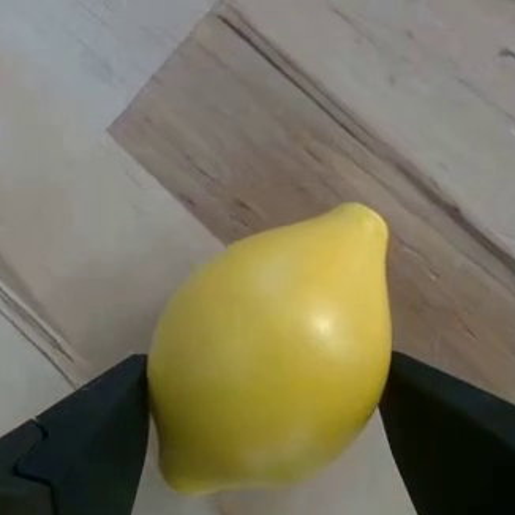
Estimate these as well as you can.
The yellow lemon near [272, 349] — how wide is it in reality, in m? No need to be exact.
~0.05 meters.
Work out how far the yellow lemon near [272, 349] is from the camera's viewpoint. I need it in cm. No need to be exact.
~9 centimeters.
